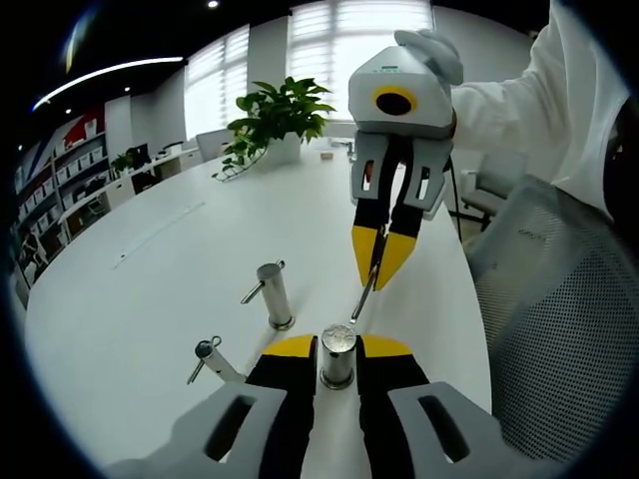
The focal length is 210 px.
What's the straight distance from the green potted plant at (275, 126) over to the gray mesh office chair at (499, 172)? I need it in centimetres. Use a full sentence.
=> The green potted plant at (275, 126) and the gray mesh office chair at (499, 172) sit about 203.1 cm from each other.
